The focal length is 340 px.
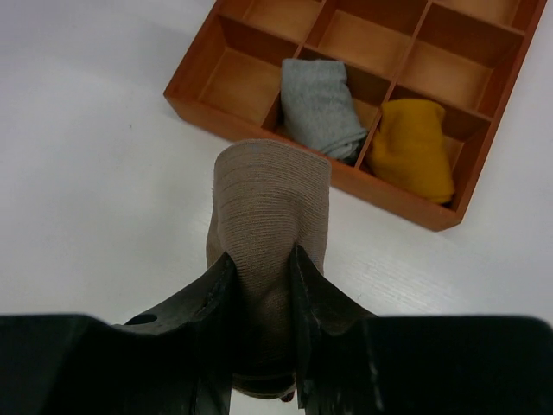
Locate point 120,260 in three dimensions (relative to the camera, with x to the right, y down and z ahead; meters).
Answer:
(-0.143, 0.046, 0.307)

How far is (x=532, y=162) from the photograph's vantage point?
12.06 inches

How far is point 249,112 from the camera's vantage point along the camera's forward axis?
1.081 feet

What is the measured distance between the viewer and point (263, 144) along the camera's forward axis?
0.137 m

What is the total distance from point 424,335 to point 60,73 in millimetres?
426

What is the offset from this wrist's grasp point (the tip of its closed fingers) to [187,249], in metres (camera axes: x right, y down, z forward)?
(-0.076, 0.016, 0.157)

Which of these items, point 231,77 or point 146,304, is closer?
point 146,304

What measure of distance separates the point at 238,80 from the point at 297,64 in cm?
8.5

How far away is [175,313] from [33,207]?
322 millimetres

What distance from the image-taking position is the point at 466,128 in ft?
0.960

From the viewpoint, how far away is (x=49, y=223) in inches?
12.51

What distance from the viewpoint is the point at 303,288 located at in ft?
0.316

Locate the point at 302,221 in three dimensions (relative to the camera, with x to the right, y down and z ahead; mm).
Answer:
(10, 5, 141)

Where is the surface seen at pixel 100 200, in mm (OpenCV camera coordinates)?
(-167, -9, 320)

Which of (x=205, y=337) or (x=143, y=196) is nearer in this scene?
(x=205, y=337)

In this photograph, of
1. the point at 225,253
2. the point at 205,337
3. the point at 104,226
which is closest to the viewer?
the point at 205,337

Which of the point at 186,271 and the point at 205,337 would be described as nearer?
the point at 205,337

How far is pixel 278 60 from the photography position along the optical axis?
1.076 feet

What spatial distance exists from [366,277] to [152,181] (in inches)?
8.44

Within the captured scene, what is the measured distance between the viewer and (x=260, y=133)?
27.6 cm

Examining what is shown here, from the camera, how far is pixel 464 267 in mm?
291

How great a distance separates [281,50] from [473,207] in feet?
0.733

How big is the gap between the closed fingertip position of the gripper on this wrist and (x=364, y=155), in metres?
0.152

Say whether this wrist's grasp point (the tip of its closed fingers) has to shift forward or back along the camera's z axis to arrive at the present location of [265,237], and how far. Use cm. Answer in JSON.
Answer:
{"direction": "back", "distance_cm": 2.0}

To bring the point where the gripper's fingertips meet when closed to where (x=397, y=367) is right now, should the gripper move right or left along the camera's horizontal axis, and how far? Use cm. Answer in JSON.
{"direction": "right", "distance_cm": 1.6}

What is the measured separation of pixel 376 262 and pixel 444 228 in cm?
6.2

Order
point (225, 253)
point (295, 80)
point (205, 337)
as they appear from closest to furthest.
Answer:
point (205, 337) < point (225, 253) < point (295, 80)
